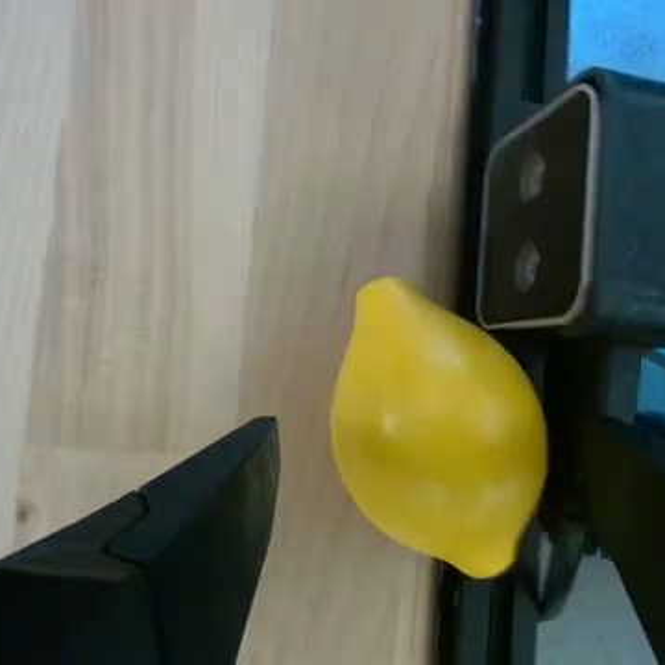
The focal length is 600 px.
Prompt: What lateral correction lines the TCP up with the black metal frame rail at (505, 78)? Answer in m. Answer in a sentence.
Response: The lateral move that lines the hand up with the black metal frame rail at (505, 78) is 0.026 metres right.

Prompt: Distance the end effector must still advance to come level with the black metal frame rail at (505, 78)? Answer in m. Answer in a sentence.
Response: Projected onto the approach axis, the distance from the fingertips to the black metal frame rail at (505, 78) comes to 0.068 metres.

